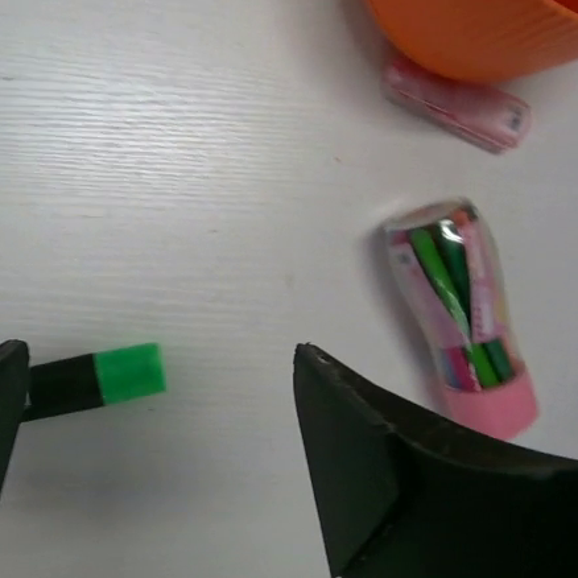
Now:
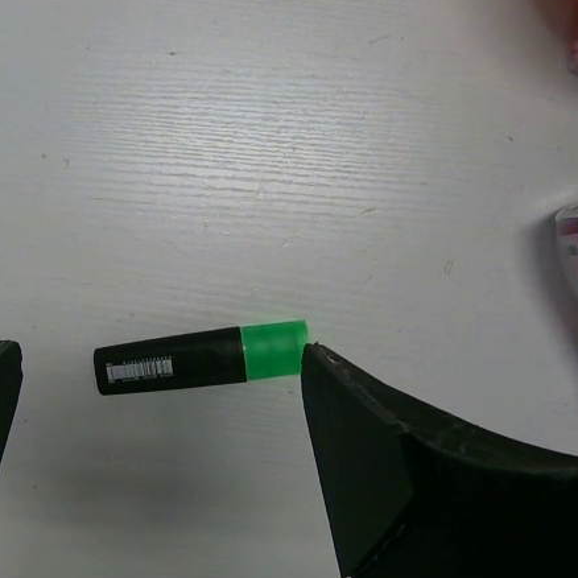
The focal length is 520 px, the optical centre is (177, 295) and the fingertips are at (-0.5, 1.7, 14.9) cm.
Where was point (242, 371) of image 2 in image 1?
[99, 396]
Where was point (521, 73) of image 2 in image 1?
[343, 98]
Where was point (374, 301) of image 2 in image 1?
[223, 317]
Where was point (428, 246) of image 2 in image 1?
[270, 262]
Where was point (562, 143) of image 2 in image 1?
[383, 162]
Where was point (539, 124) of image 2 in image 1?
[362, 146]
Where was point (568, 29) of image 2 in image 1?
[378, 59]
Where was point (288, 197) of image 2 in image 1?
[135, 221]
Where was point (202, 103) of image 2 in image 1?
[43, 130]
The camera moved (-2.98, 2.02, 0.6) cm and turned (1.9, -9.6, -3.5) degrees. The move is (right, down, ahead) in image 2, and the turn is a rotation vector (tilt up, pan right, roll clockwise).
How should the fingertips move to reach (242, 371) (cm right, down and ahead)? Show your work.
Same point in image 1: (99, 396)
Lens distortion: small
Corrected for the turn = (99, 396) rotated by (-1.9, 9.6, 3.5) degrees = (180, 410)
Shift in x = 180 - 242 = -62 px
Pixels from centre = 180 - 177 = 3 px
Depth = (focal length * move right - pixels from centre * move ahead) / shift = (520 * (-2.98) - 3 * 0.6) / (-62) = (-1549.6 - 1.8) / (-62) = -1551.4 / (-62) = 25.0 cm
Right of the camera = (x - centre x) * depth / focal length = (242 - 177) * 25.0 / 520 = 3.1 cm
Down from the camera = (y - centre y) * depth / focal length = (371 - 295) * 25.0 / 520 = 3.7 cm
Offset = (right, down, depth) - fingertips = (3.1, 3.7, 25.0) - (-0.5, 1.7, 14.9) = (3.6, 2.0, 10.1) cm
Between the fingers? no
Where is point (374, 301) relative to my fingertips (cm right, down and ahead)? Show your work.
Same point in image 1: (223, 317)
Lens distortion: small
Corrected for the turn = (223, 317) rotated by (-1.9, 9.6, 3.5) degrees = (311, 341)
Shift in x = 311 - 374 = -63 px
Pixels from centre = 311 - 177 = 134 px
Depth = (focal length * move right - pixels from centre * move ahead) / shift = (520 * (-2.98) - 134 * 0.6) / (-63) = (-1549.6 - 80.4) / (-63) = -1630 / (-63) = 25.9 cm
Right of the camera = (x - centre x) * depth / focal length = (374 - 177) * 25.9 / 520 = 9.8 cm
Down from the camera = (y - centre y) * depth / focal length = (301 - 295) * 25.9 / 520 = 0.3 cm
Offset = (right, down, depth) - fingertips = (9.8, 0.3, 25.9) - (-0.5, 1.7, 14.9) = (10.3, -1.4, 11.0) cm
Between the fingers? no
